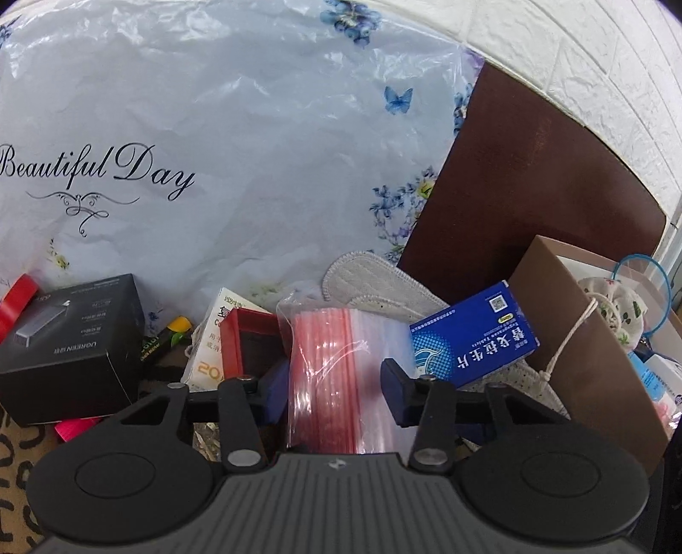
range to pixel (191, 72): 12.8 centimeters.
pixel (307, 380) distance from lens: 13.9 centimeters.
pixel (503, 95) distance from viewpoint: 17.0 centimeters.
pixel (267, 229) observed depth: 20.4 centimeters.
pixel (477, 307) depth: 20.0 centimeters.
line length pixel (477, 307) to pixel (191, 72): 22.9 centimeters.
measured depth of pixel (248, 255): 21.4 centimeters.
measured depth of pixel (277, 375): 11.6 centimeters.
